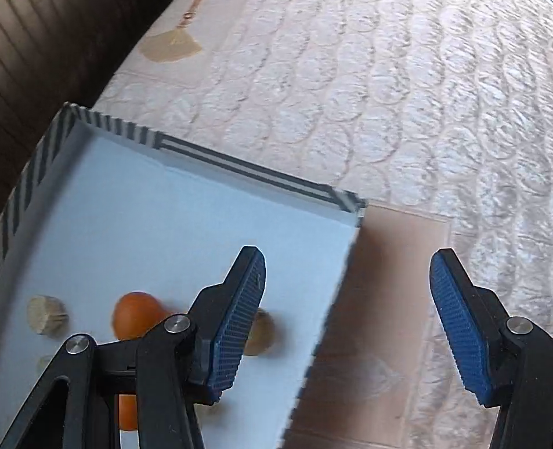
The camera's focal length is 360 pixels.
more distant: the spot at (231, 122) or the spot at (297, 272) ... The spot at (231, 122)
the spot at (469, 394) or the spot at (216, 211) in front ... The spot at (469, 394)
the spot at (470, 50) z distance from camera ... 229 millimeters
